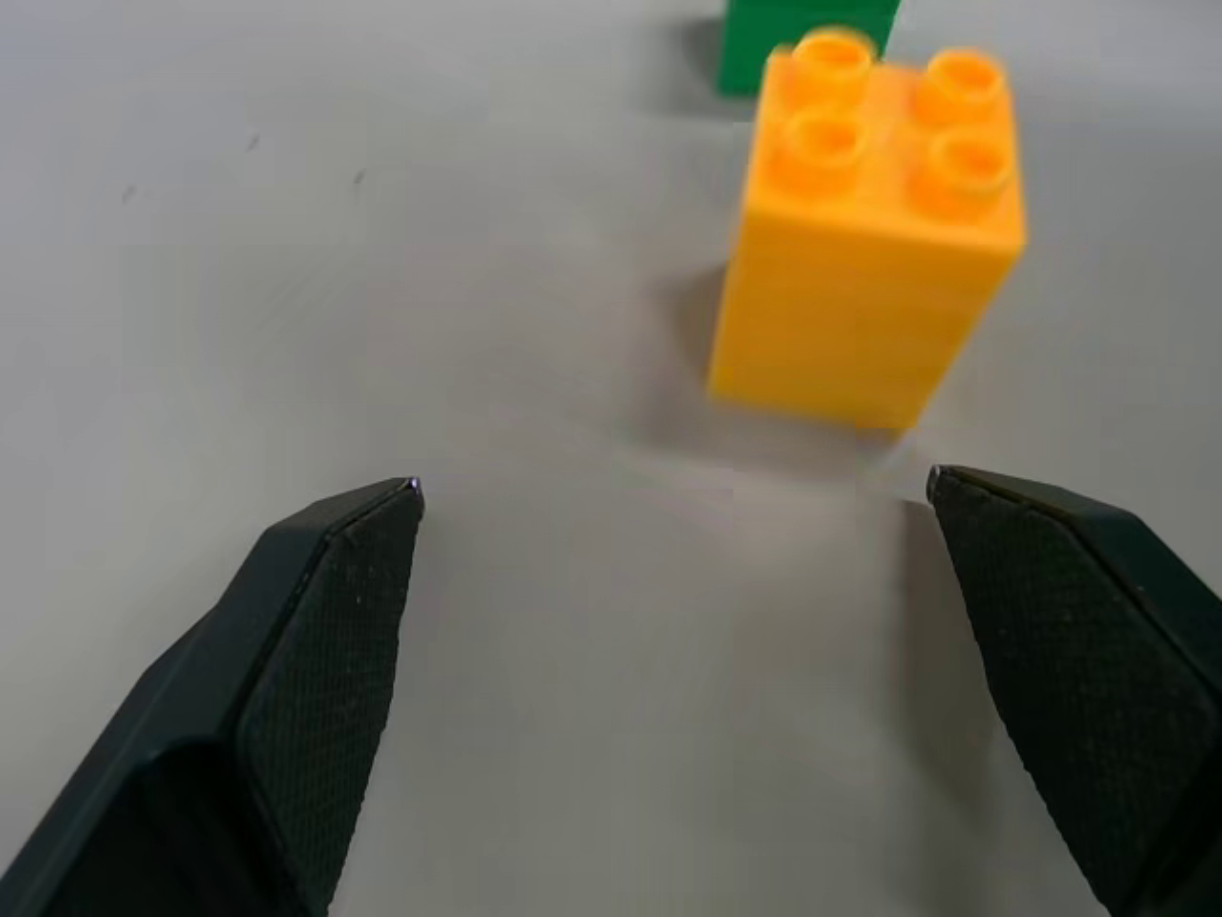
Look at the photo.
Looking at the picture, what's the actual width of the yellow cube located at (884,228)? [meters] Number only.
0.030
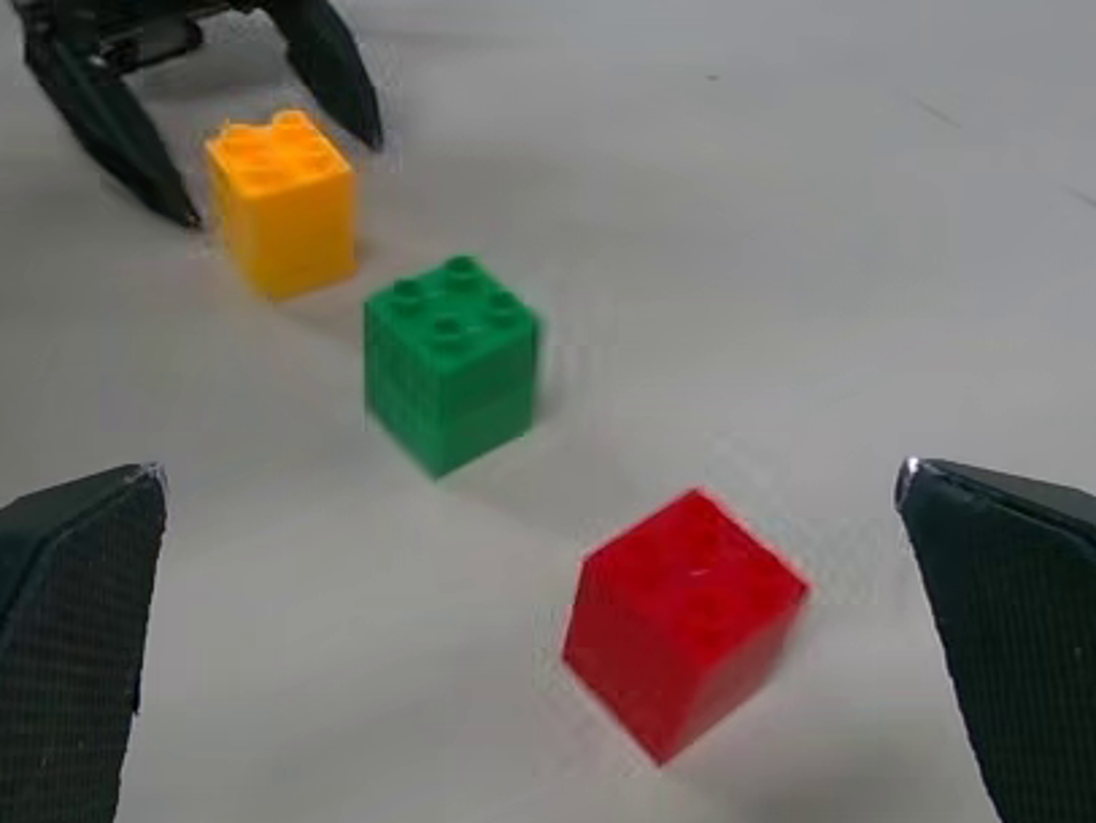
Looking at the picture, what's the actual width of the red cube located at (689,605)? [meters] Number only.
0.043
